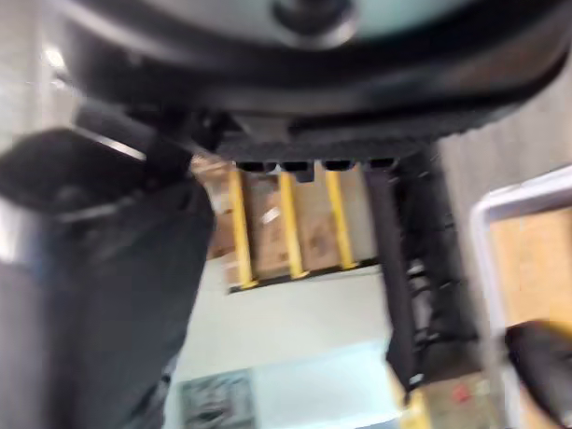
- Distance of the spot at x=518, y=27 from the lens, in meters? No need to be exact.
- about 0.04 meters
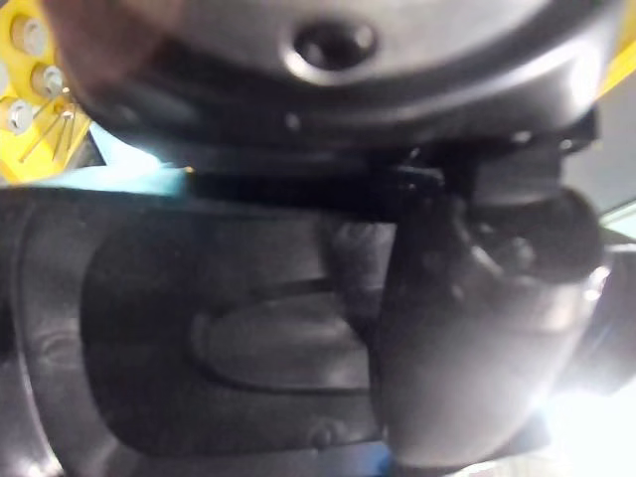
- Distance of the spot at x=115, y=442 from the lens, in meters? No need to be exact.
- about 0.08 meters
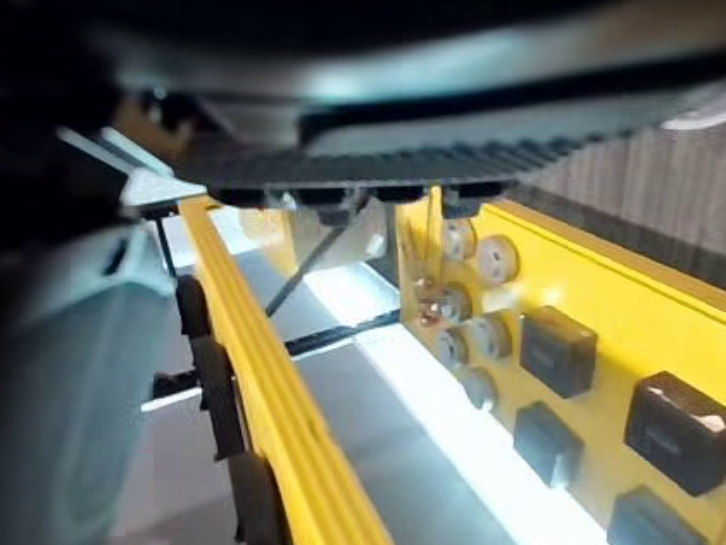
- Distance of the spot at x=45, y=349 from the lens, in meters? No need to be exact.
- about 0.05 meters
